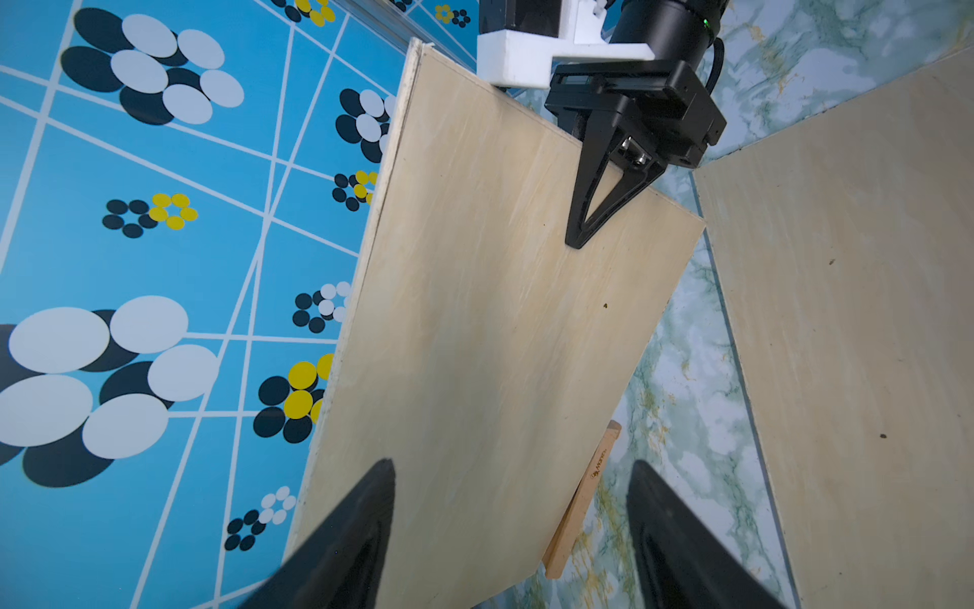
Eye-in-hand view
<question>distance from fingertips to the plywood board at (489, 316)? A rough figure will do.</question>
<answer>0.14 m</answer>
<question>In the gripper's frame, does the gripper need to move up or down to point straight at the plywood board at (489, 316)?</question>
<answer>down</answer>
